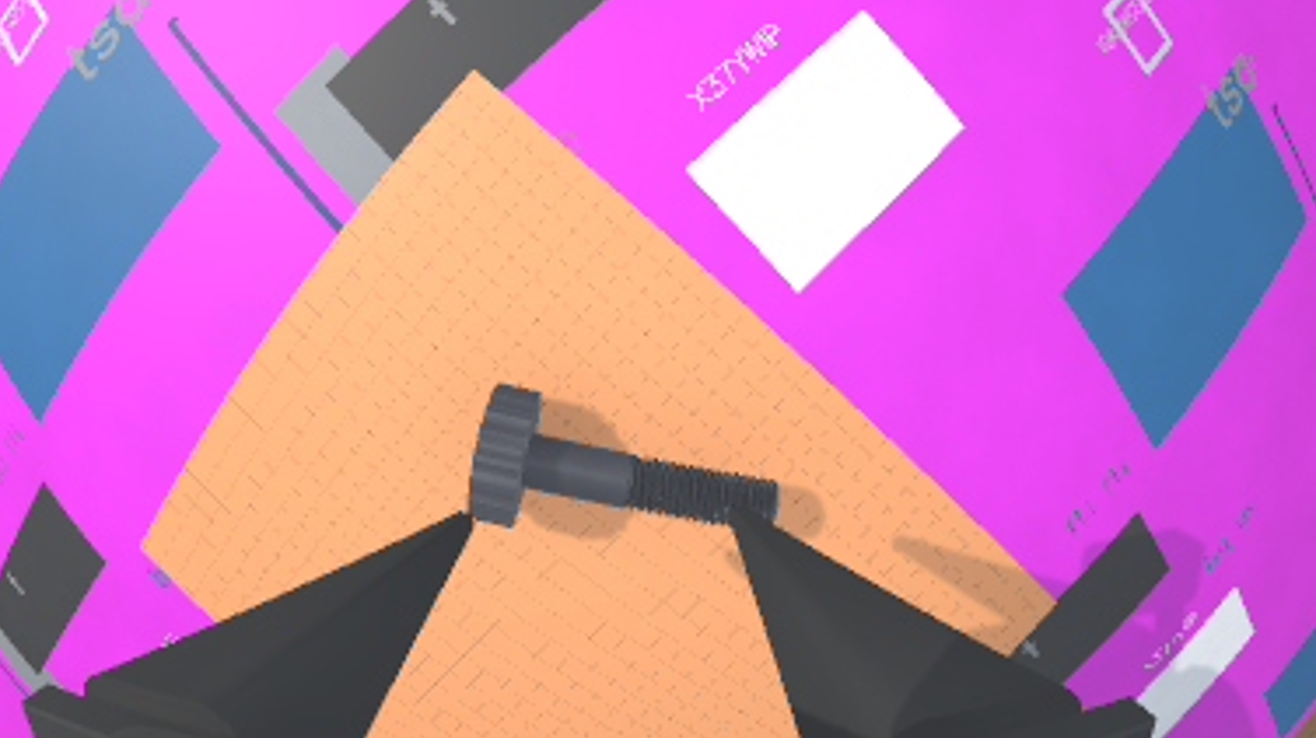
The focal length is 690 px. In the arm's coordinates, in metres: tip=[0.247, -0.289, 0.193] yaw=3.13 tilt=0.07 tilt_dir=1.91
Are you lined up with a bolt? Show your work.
Bolt: pixel (593, 473)
Where the gripper would land: (607, 419)
Error right in the image ≈ -0.004 m
Error up in the image ≈ -0.010 m
Image right, in the arm's axes = (cos(yaw), sin(yaw)) = (cos(3.13), sin(3.13)) = (-1.000, 0.012)
Image up, in the arm's axes = (-sin(yaw), cos(yaw)) = (-0.012, -1.000)
Move = error right × image right + error up × image up = -0.004 × (-1.000, 0.012) + (-0.010) × (-0.012, -1.000) = (0.004, 0.010) m
New position = tip + move = (0.247, -0.289) + (0.004, 0.010) = (0.251, -0.279) m
Length of the move = √(0.004² + 0.010²) = 0.011 m
Lined up (within 0.02 m)? 0.011 < 0.02, so yes
